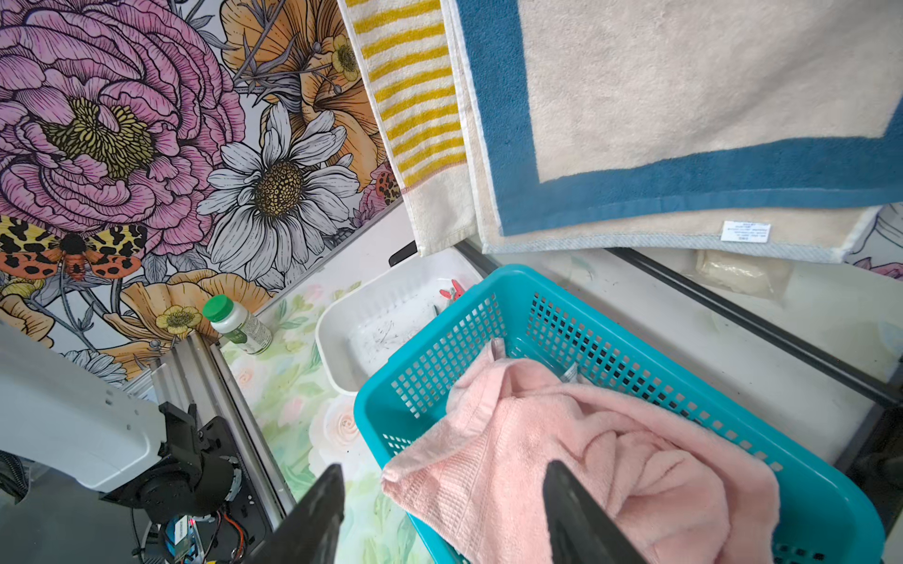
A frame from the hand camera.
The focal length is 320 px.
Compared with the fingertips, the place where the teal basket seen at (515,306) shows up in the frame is higher.
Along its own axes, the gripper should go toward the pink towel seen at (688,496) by 20 centimeters to the right and 16 centimeters down.
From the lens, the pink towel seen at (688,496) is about 26 centimeters away.
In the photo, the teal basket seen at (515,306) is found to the right of the gripper.
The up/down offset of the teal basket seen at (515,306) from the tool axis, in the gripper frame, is 11 centimeters down.
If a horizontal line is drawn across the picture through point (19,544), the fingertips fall above it.
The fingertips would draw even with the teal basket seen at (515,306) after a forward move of 30 centimeters.
